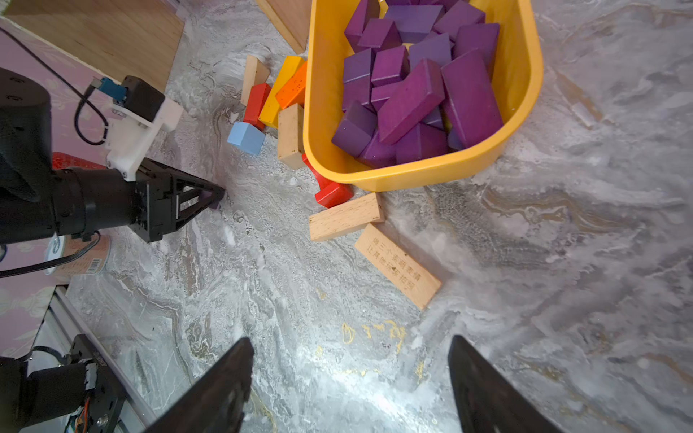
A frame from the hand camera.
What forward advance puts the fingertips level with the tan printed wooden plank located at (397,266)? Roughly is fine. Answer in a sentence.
The approach-axis offset between the TCP and the tan printed wooden plank located at (397,266) is 10 cm.
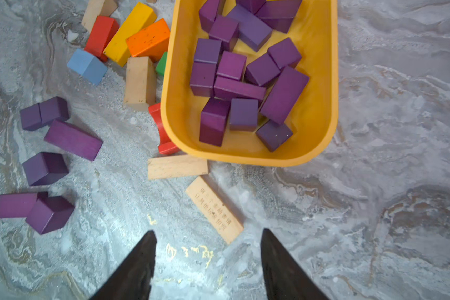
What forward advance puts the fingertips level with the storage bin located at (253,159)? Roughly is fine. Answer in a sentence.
The approach-axis offset between the TCP and the storage bin located at (253,159) is 7 cm.
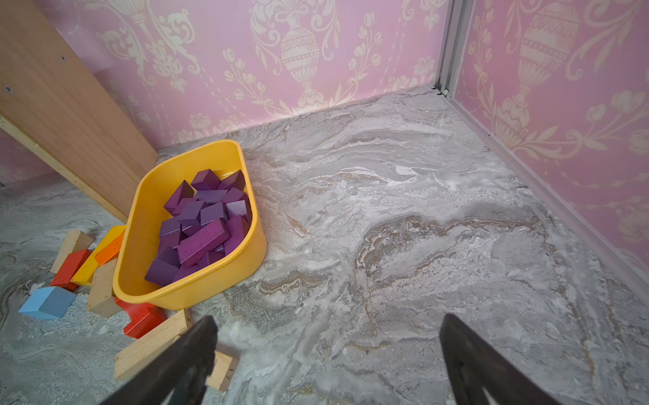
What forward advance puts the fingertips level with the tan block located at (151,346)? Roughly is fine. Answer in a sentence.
The approach-axis offset between the TCP and the tan block located at (151,346) is 9 cm.
